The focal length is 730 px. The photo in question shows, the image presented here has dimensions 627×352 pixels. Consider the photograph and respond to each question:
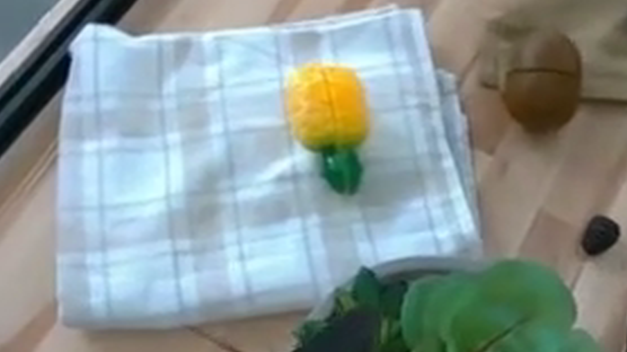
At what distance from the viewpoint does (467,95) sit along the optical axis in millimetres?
513

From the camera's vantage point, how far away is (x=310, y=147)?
17.80 inches

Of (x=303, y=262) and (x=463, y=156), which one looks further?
(x=463, y=156)

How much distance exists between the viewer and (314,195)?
463 millimetres

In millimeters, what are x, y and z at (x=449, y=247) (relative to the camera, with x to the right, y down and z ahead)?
(83, 43, 435)

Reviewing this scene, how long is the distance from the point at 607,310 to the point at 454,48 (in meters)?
0.217

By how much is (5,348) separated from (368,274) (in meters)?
0.246

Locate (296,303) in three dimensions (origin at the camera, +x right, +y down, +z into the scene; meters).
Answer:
(-0.009, 0.076, 0.440)

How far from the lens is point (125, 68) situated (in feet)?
1.619

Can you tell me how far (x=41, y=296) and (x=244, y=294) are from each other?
4.89 inches

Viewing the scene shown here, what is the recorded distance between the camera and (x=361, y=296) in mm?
316

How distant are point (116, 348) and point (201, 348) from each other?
49 millimetres

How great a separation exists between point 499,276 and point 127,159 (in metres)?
0.262

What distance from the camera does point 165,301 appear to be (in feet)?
1.435

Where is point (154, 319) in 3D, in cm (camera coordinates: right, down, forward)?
(-8.9, 8.3, 43.8)

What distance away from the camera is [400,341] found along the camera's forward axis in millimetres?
296

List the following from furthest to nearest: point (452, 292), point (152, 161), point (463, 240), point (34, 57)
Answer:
point (34, 57) > point (152, 161) > point (463, 240) > point (452, 292)

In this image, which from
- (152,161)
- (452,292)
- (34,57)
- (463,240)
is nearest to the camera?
(452,292)

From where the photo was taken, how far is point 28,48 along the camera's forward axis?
0.529 m

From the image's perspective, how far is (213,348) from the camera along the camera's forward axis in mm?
449

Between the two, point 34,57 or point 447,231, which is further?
point 34,57

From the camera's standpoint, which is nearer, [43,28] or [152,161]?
[152,161]

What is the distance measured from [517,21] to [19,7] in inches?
53.13
